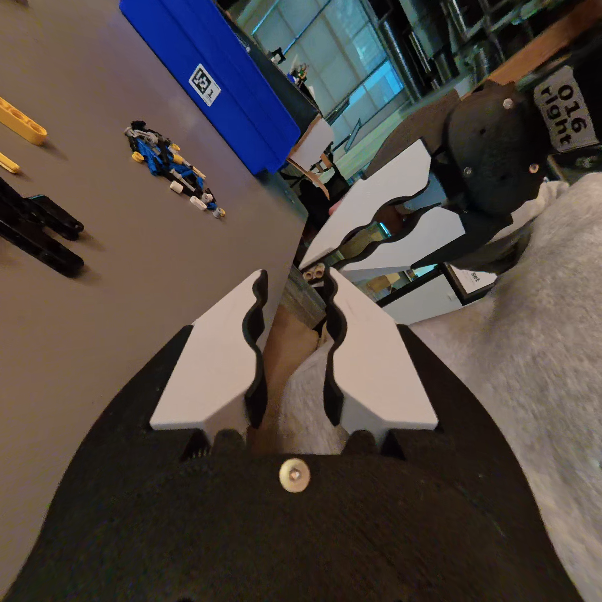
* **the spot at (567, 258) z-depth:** 8.2in
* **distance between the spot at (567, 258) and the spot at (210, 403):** 11.2in
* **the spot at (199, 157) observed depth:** 12.0in
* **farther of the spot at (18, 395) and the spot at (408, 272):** The spot at (408, 272)
